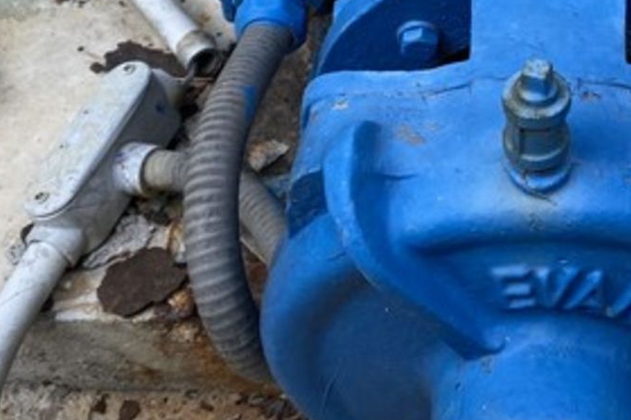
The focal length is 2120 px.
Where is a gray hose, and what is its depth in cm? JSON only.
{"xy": [221, 199], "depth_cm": 88.9}
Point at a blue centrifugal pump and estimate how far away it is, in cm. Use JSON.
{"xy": [528, 42], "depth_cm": 79.7}
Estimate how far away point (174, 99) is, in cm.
107.1
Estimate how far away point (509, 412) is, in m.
0.753
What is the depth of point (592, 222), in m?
0.748
